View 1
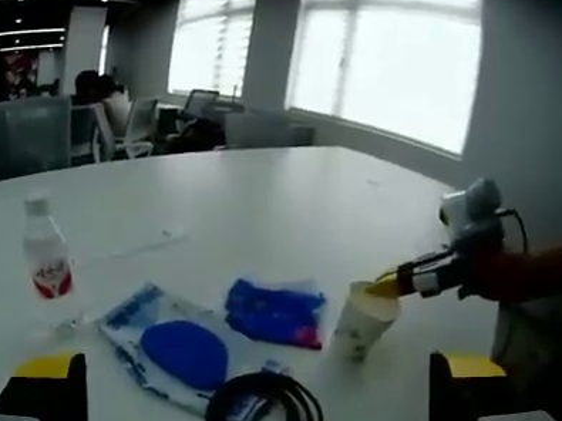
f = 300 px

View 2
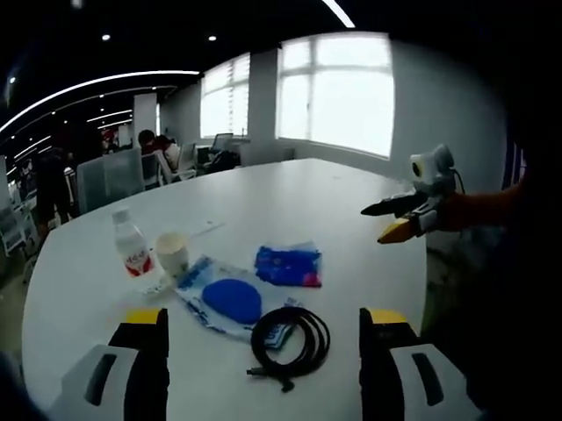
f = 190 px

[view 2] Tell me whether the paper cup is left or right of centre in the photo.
left
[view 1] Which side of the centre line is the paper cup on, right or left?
right
